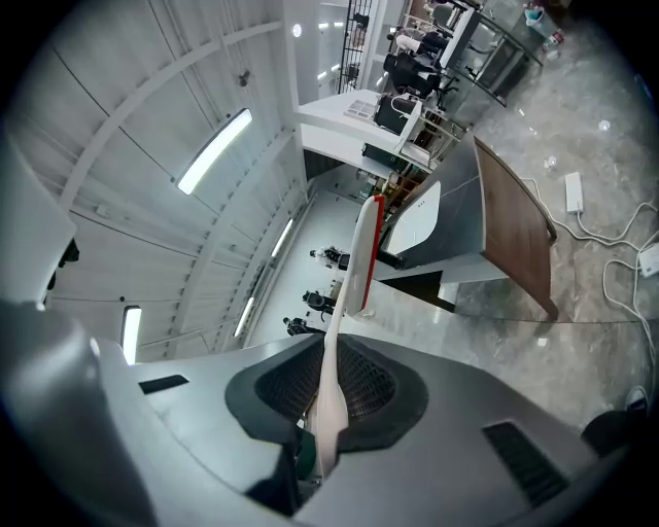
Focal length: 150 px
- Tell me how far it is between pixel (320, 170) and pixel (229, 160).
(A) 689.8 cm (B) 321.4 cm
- (B)
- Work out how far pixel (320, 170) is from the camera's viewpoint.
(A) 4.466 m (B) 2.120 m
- (A)
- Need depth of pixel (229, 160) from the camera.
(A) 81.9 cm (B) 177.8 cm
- (B)
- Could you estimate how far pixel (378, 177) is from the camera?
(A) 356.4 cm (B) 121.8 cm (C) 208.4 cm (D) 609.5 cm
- (A)
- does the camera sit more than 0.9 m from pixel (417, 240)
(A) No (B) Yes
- (A)
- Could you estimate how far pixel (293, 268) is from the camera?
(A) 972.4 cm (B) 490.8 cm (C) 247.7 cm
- (B)
